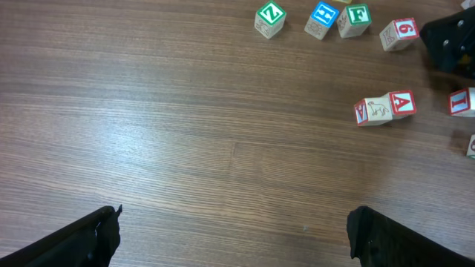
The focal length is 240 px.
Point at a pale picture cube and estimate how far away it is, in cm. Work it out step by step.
Location: (323, 15)
Edges: (312, 14), (330, 26)
Apparent size = sqrt((330 - 312)^2 + (26 - 14)^2) = 22 px
Real size ≈ 3.0 cm
Distance from the camera = focal length * real size / apparent size = 240 * 3.0 / 22 = 32.7 cm
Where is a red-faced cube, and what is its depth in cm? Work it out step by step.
Location: (462, 97)
Edges: (461, 90), (461, 116)
Apparent size = 116 - 90 = 26 px
Real size ≈ 3.3 cm
Distance from the camera = focal length * real size / apparent size = 240 * 3.3 / 26 = 30.5 cm
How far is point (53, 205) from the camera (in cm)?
29.9
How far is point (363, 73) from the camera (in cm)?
33.6
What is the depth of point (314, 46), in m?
0.345
